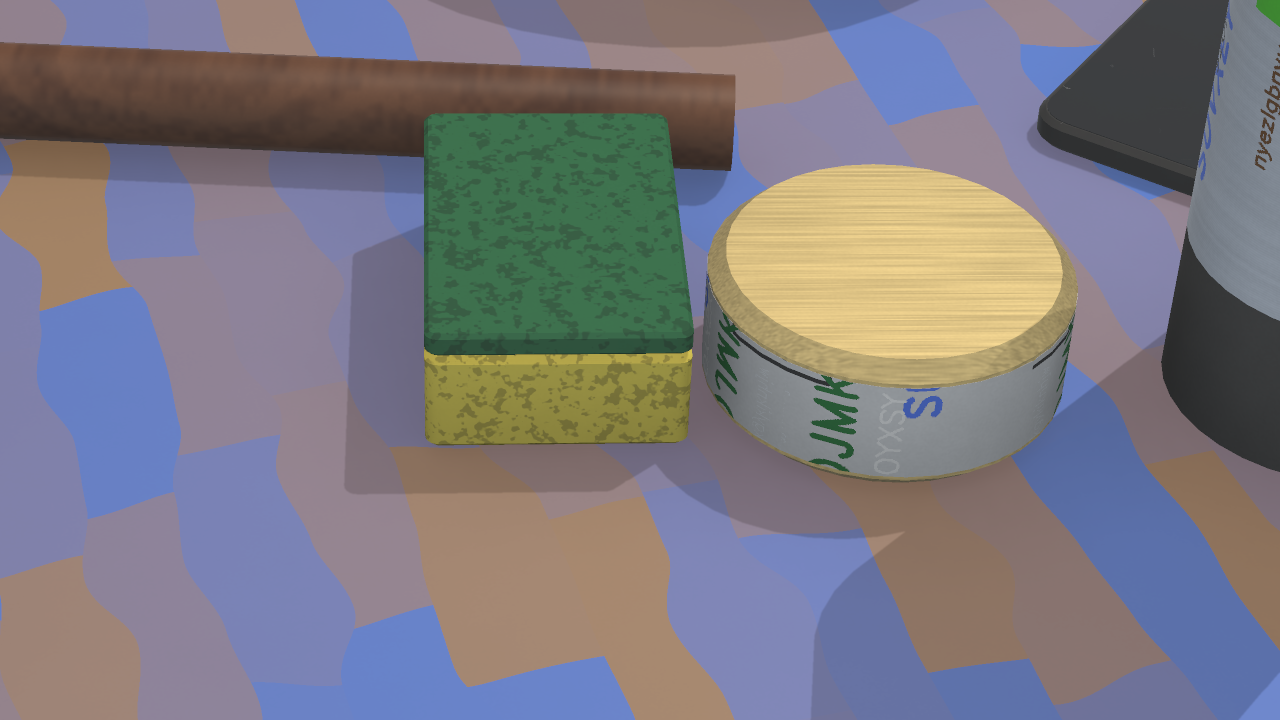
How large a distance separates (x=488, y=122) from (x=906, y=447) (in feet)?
0.46

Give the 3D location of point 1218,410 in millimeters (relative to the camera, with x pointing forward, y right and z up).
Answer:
(637, 133, -12)

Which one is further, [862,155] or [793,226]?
[862,155]

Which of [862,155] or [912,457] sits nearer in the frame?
[912,457]

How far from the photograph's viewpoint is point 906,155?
733 millimetres

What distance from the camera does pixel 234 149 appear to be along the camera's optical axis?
724mm

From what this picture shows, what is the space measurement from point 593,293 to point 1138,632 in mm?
141

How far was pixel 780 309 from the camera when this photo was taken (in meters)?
0.62

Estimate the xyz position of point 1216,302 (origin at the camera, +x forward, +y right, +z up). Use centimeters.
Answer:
(62.6, 13.0, 1.3)

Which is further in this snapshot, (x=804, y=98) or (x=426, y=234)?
(x=804, y=98)

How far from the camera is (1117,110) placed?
0.74 meters

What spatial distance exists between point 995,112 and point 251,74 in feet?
0.66

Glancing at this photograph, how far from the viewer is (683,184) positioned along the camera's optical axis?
2.357 feet

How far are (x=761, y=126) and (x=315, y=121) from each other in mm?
120

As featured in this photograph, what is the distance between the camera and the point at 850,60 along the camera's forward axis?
771 millimetres

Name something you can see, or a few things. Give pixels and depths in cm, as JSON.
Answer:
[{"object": "can", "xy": [887, 322], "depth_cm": 61.5}]

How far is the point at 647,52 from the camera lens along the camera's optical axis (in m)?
0.77

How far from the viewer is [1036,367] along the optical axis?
0.62 metres
